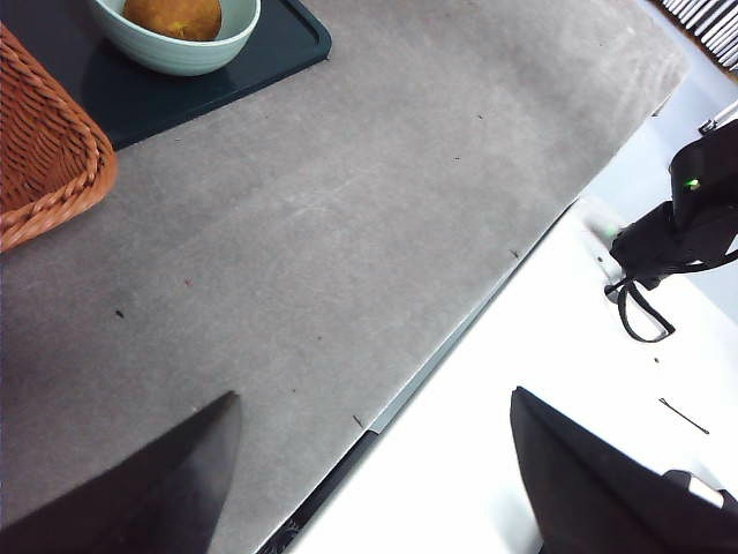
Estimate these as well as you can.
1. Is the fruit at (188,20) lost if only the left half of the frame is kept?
No
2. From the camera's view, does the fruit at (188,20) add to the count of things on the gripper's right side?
No
